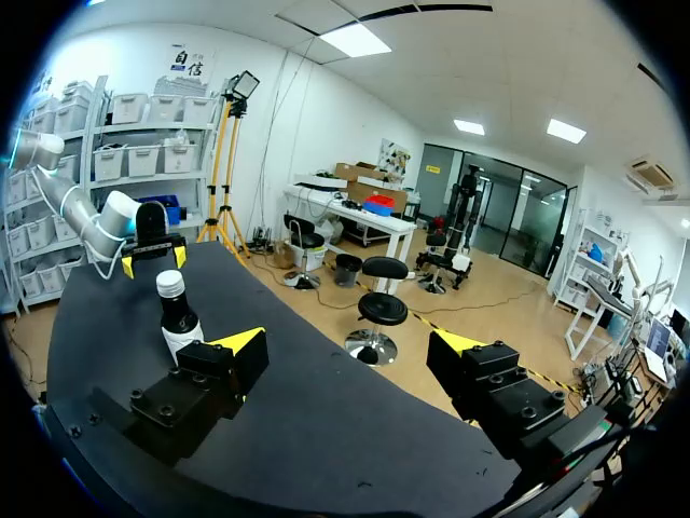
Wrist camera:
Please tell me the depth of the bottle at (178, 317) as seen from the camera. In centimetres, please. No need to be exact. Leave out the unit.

26

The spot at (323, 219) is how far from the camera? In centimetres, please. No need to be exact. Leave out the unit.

312

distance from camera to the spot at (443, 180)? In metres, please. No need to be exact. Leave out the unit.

5.05

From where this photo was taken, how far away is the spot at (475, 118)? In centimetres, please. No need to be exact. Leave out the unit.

294

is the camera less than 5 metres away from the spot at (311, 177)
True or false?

True.

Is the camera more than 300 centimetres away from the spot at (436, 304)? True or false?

False.

